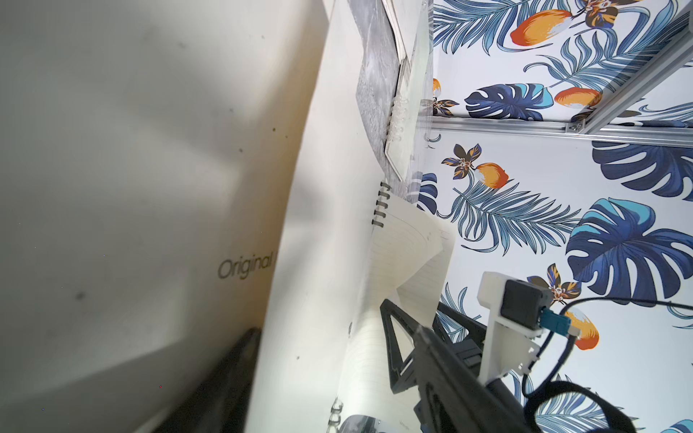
1. What's the left/right, up/down, in/out move that gets the jaws onto the page at (366,400)?
right 2.6 cm; down 19.5 cm; forward 7.6 cm
